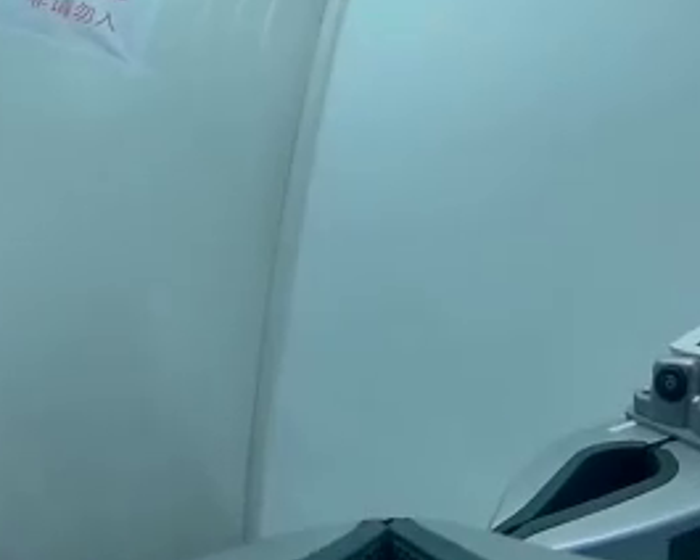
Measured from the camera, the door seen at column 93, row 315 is 76.0 cm away.
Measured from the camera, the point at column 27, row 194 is 65.8 cm away.
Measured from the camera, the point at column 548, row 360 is 62.8 cm away.
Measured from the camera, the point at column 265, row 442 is 102.3 cm away.
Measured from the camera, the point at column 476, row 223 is 73.2 cm away.
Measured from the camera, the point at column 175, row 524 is 88.7 cm away.
